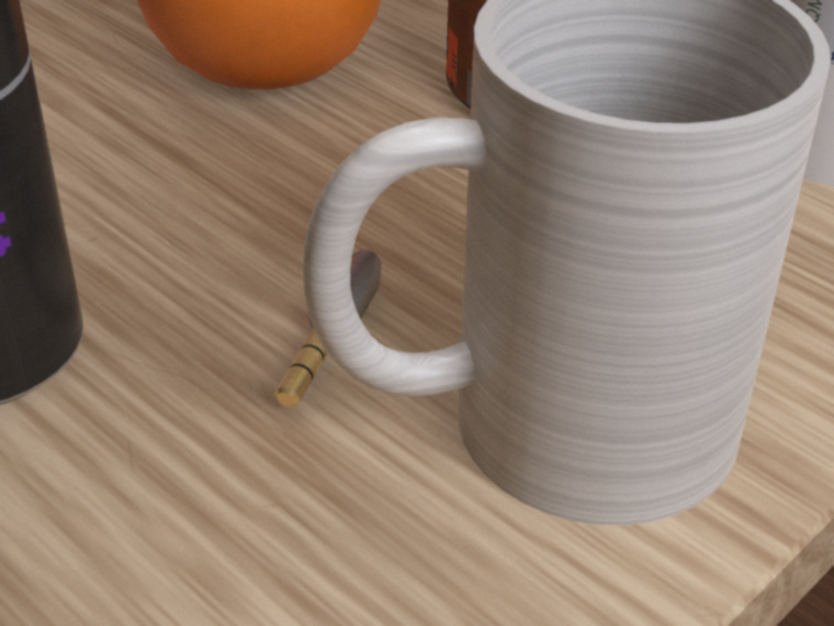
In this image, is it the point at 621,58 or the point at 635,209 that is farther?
the point at 621,58

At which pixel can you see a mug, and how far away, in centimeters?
[599, 243], 25.5 centimeters

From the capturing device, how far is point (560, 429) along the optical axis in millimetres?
289

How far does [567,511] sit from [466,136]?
0.304ft

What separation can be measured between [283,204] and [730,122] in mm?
185

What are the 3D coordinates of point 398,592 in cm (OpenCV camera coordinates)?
(-0.4, 6.0, 29.0)

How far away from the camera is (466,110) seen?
0.439m

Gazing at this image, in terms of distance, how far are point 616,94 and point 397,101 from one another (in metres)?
0.146

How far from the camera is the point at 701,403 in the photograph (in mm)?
285

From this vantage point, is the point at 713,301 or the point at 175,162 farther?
the point at 175,162

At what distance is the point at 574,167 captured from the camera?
0.247 metres

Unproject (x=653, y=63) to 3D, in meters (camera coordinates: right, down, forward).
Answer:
(0.053, -0.056, 0.302)

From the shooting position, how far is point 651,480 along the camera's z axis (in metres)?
0.296

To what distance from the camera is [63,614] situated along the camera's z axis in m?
0.284

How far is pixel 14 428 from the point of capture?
326mm

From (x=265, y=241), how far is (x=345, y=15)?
0.080 meters

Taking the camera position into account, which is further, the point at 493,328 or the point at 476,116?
the point at 493,328

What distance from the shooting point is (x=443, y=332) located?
1.165 ft
